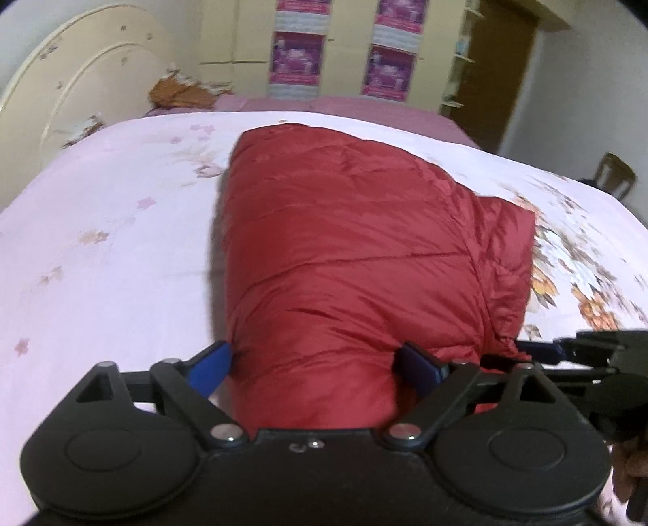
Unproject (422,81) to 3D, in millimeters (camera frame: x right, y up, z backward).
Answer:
(821, 1573, -1984)

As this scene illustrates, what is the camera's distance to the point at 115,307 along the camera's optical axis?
0.185m

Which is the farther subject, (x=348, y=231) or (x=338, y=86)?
(x=338, y=86)

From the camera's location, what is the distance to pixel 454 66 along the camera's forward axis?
2206 mm

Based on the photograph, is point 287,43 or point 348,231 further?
point 287,43

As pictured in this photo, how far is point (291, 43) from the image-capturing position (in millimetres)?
1733

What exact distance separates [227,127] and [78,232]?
30.8 centimetres

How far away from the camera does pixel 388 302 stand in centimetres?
14.0

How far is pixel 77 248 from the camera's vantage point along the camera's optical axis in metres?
0.218

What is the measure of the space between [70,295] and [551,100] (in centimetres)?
363.2

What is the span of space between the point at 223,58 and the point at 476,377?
8.095ft

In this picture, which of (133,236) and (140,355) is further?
(133,236)

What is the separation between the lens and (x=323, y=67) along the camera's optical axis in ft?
6.220

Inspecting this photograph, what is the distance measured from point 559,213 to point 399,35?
211.4 centimetres

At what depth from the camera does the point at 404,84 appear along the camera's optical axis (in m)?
2.010

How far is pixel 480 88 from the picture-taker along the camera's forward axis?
235.1 cm

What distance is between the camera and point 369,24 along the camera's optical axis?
1.643 m

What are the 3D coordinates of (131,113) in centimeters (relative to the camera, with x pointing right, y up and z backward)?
(-83.6, 71.7, -100.1)

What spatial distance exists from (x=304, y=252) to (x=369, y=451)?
0.101m

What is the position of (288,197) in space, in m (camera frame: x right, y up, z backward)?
(-0.019, 0.045, -0.171)

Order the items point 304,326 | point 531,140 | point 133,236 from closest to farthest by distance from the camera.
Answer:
point 304,326
point 133,236
point 531,140

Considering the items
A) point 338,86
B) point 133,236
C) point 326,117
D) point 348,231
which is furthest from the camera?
point 338,86

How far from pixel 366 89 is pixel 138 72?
1.687 meters
